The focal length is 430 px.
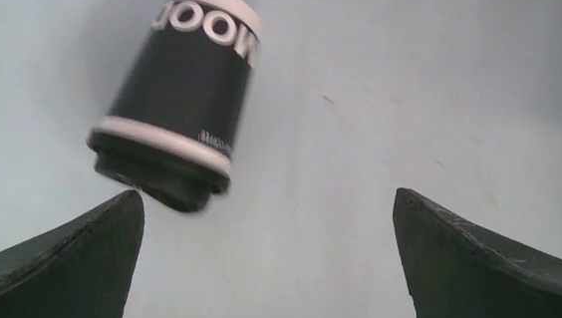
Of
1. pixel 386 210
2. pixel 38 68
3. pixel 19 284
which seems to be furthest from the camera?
pixel 386 210

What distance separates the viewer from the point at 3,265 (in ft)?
0.275

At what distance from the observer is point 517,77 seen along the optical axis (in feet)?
1.157

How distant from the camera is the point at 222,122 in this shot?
227 millimetres

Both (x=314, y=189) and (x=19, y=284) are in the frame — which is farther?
(x=314, y=189)

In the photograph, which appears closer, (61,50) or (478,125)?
(61,50)

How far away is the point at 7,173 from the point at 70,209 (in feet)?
0.156

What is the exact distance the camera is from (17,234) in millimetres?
288

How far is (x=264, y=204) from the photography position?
12.54 inches

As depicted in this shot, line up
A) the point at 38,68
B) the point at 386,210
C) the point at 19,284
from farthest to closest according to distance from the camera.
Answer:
the point at 386,210 → the point at 38,68 → the point at 19,284

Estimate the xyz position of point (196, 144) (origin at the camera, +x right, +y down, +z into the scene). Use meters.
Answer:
(-0.042, -0.008, 0.212)

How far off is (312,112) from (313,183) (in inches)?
2.13

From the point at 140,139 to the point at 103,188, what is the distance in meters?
0.112

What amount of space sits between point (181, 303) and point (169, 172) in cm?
14.0

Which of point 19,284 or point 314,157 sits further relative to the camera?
point 314,157

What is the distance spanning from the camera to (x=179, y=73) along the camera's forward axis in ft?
0.719

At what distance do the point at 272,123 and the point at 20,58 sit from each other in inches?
7.05

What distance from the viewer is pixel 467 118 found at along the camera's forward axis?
1.135 feet

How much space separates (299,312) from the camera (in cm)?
32.6

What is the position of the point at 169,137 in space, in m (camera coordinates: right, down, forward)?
(-0.054, -0.011, 0.207)

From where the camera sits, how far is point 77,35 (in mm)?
290

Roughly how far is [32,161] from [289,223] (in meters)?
0.186

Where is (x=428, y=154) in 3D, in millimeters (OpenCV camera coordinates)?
(117, -4, 341)
